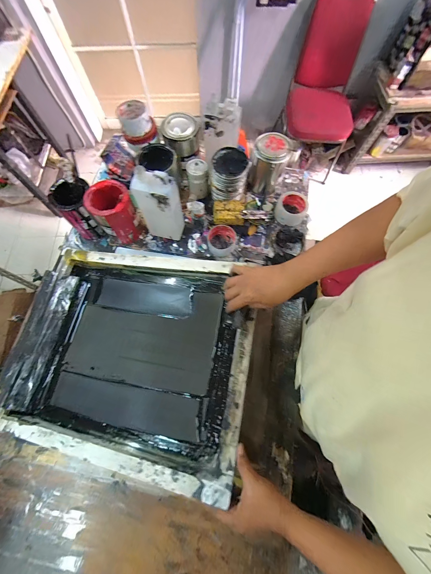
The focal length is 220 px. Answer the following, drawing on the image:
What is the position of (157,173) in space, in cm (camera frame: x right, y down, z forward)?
(-12.6, -24.9, 48.2)

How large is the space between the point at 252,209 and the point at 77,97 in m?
2.01

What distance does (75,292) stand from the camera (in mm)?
607

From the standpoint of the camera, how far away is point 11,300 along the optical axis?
1.50 m

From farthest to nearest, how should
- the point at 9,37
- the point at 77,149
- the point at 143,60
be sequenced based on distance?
the point at 77,149, the point at 143,60, the point at 9,37

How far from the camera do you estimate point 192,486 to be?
0.39 metres

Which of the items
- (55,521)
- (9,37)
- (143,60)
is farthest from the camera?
(143,60)

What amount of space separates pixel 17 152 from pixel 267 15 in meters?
1.79

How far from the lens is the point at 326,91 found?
1.46m

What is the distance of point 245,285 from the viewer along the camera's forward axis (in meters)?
0.41

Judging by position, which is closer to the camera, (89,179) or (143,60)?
(143,60)

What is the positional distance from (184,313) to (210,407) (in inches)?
8.50

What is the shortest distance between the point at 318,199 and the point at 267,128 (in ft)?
2.57

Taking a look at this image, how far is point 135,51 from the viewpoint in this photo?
5.050ft

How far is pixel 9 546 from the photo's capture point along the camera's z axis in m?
0.47

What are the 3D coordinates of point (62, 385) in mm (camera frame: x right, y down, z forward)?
(-377, 243, 543)

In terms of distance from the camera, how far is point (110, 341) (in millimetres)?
571

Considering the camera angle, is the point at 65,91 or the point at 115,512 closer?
the point at 115,512

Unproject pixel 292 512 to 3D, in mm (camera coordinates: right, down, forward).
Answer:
(127, 373, 365)

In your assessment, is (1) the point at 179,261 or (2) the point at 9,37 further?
(2) the point at 9,37

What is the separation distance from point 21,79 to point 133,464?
2.20 meters

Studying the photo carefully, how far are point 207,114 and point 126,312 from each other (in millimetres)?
566

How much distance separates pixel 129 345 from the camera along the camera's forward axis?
0.56 meters
